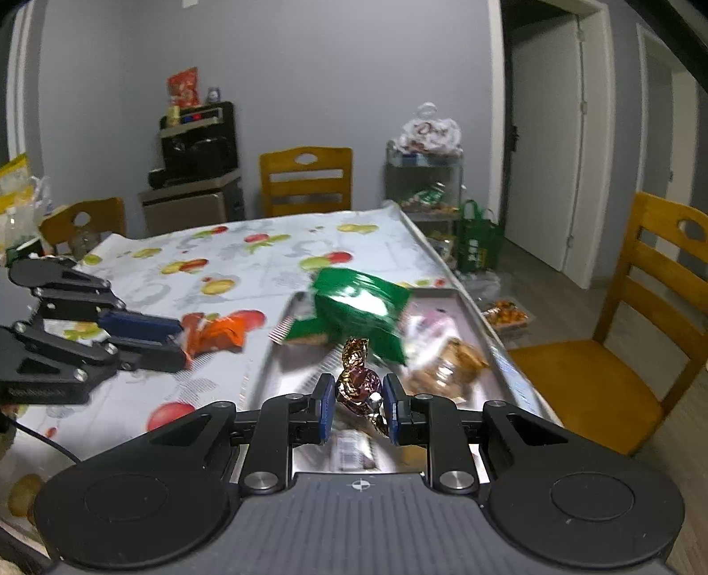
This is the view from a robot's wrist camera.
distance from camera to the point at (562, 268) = 221.7 cm
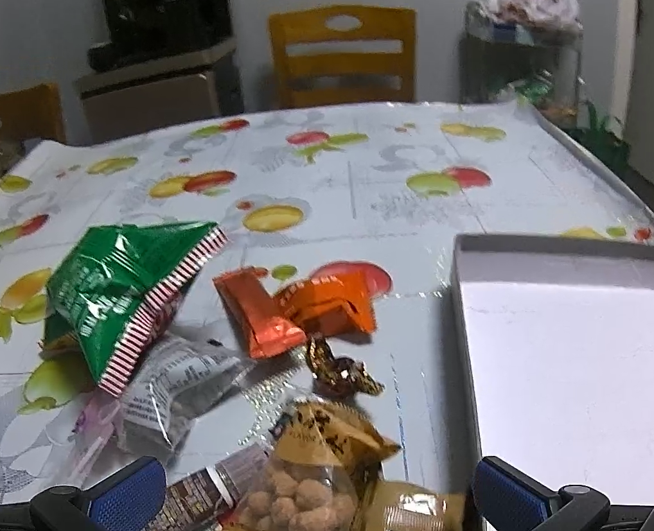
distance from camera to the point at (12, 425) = 24.9 cm
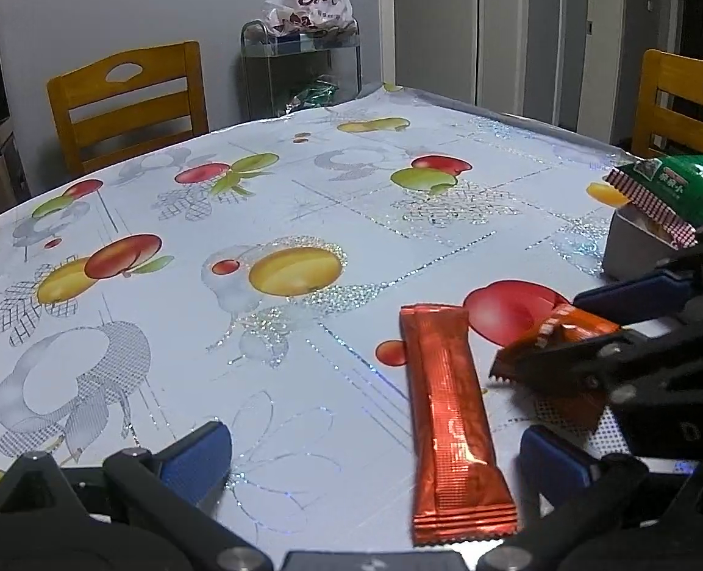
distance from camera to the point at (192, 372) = 19.6 cm
